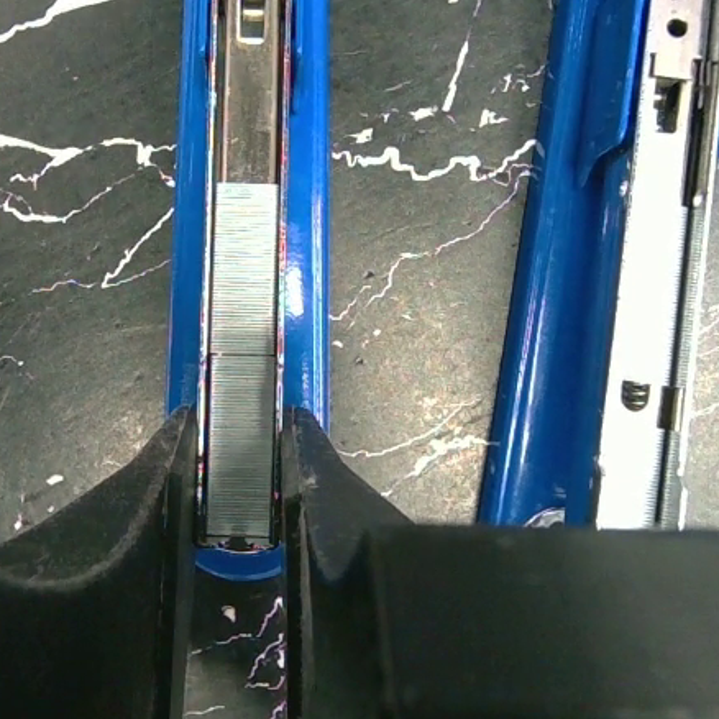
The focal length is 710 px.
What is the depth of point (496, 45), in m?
0.165
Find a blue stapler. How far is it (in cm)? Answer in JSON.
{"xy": [588, 425], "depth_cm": 13.5}
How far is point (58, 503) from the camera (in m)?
0.165
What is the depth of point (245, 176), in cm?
13.5
